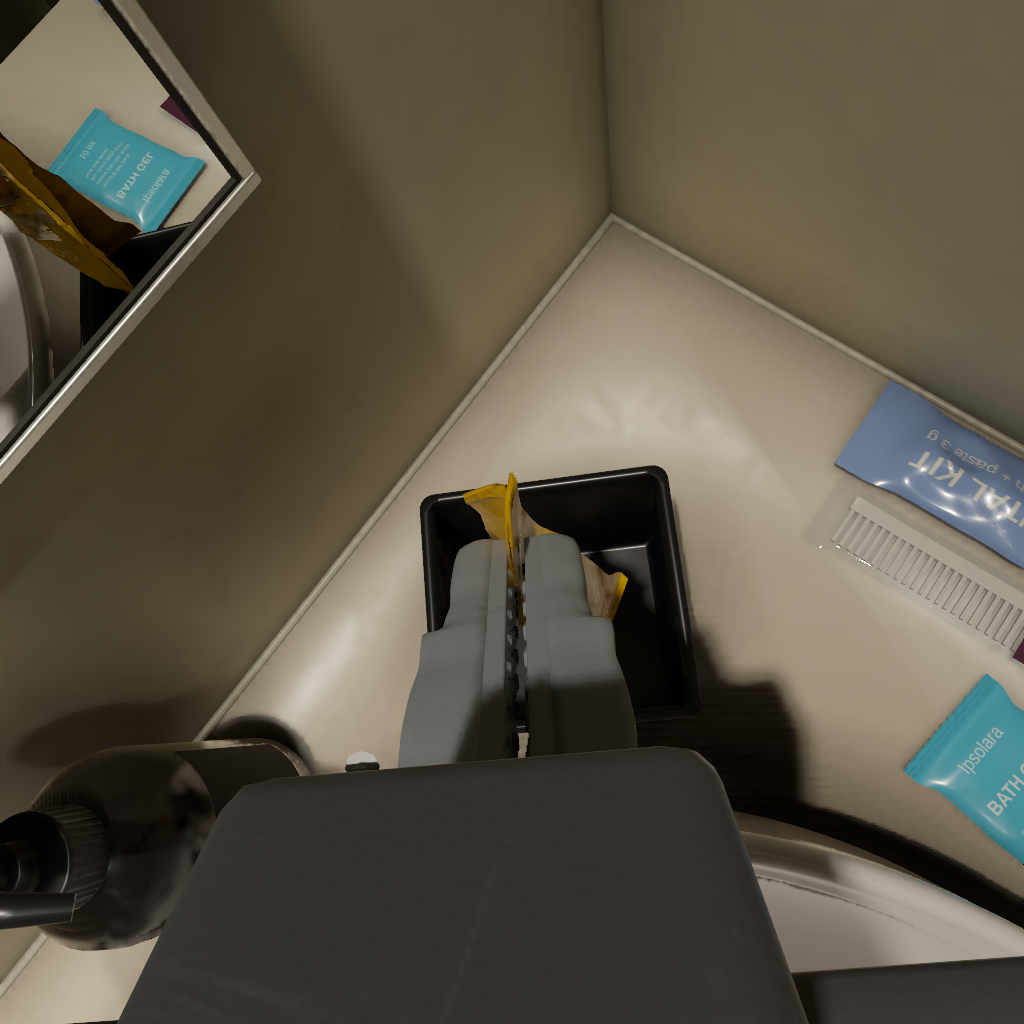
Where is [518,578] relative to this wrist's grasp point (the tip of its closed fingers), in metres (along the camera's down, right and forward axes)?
(0.000, -0.001, -0.019)

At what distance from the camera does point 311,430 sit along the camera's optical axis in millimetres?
287

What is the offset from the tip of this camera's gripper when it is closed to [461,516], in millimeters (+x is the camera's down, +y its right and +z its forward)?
(-11, -20, 112)

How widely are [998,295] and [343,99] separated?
226 millimetres

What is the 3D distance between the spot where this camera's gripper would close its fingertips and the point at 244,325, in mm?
119

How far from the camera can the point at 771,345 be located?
1.198 ft

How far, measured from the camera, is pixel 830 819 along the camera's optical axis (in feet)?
1.026

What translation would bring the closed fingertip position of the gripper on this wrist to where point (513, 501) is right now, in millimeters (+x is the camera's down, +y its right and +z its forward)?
(-15, -1, -13)

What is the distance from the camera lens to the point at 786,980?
35 mm

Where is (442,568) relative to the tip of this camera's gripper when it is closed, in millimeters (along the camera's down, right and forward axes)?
(6, -26, 101)

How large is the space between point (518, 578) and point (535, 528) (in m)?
0.026

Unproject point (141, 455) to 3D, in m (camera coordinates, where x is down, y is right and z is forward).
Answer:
(-0.016, -0.105, 0.223)

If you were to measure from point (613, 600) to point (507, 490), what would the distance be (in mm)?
82

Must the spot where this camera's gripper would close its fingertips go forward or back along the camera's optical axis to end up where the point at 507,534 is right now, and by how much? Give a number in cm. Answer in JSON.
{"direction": "back", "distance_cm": 2.1}

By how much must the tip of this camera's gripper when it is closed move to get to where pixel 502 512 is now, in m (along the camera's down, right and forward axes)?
(-0.013, -0.004, -0.008)

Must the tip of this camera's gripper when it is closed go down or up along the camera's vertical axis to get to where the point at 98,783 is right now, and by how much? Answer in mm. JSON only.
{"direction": "down", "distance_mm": 71}

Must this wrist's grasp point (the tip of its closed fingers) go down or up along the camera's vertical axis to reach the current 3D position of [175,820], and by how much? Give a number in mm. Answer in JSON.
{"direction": "down", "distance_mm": 83}

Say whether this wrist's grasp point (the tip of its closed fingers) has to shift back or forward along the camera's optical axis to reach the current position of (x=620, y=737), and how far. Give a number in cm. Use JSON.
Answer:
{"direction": "back", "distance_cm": 6.8}

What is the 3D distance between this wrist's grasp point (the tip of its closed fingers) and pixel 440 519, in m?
0.111

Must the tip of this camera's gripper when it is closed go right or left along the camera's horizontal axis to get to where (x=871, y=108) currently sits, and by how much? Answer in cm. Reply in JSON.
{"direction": "right", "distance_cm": 10.9}
